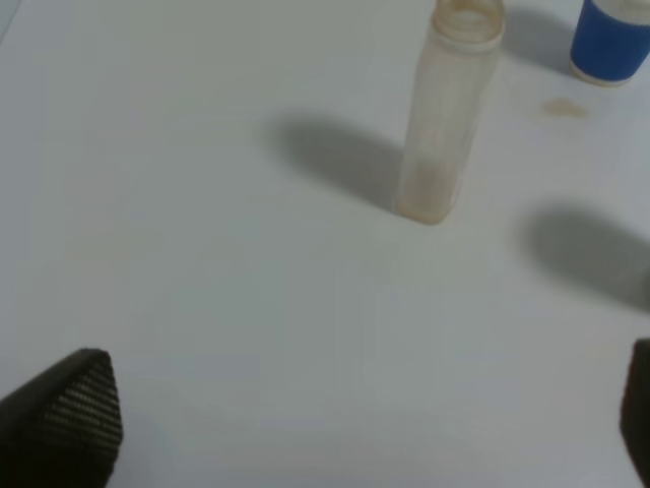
- If you stretched a string from the surface at (587, 96) straight to the surface at (1, 253), how long would it be? Use inches.
= 19.1
- The surface at (587, 96) is less than 40 inches from camera, true?
= Yes
- depth of the surface at (249, 400)
Use inches.
= 13.9
- Estimate how far the surface at (441, 233) lies from the surface at (564, 268) in the physical scene. Use inches.
= 3.4
- What is the Euclidean distance between the surface at (575, 291) and the surface at (249, 400)? Use inches.
= 8.9
- If you measured from the camera, would the surface at (441, 233) or the surface at (570, 452) be closer?
= surface at (570, 452)
- Distance of the surface at (575, 291) from the lens? Use inches.
= 16.4
